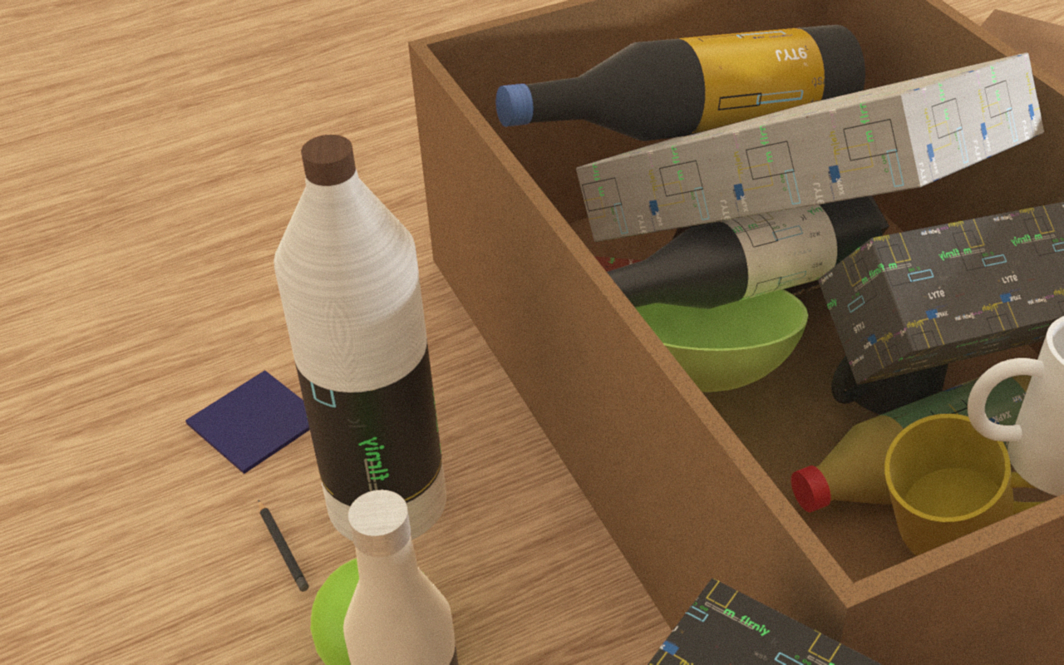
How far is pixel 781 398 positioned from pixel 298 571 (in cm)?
39.2

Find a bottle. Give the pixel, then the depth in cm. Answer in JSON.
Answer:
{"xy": [750, 255], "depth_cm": 94.9}

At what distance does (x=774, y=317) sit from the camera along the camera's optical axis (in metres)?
0.998

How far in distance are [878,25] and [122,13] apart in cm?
88.7

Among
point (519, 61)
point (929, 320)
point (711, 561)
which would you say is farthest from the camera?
point (519, 61)

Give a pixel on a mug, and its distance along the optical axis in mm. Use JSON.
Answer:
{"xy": [948, 481], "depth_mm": 918}

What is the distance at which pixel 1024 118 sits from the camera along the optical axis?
925 mm

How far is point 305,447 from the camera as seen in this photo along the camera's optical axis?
103.2 centimetres

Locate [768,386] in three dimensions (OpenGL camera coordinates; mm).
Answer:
(187, -43, -1056)

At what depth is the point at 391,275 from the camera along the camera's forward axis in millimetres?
809

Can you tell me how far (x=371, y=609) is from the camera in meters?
0.707

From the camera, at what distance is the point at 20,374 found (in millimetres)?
1107

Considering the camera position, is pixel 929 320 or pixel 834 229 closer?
pixel 929 320

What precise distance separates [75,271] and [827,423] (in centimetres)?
67.4

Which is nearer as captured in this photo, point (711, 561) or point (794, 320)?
point (711, 561)

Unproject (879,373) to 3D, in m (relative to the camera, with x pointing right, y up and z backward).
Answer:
(0.228, -0.027, -0.876)

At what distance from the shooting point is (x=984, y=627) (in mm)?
714

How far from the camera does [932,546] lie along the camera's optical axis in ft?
2.846

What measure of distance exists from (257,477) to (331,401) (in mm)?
180
